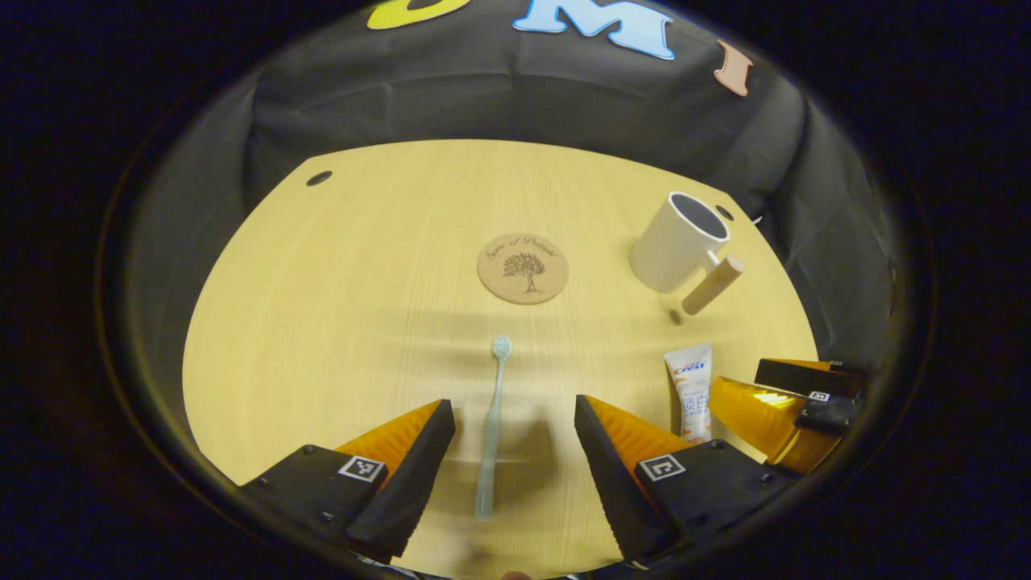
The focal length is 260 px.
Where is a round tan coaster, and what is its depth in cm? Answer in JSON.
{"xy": [520, 263], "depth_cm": 28.1}
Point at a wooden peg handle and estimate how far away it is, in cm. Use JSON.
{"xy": [728, 268], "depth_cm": 17.4}
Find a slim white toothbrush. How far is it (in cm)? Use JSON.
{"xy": [503, 345], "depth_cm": 22.5}
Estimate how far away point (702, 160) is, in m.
0.524
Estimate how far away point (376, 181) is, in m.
0.359
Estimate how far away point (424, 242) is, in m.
0.286
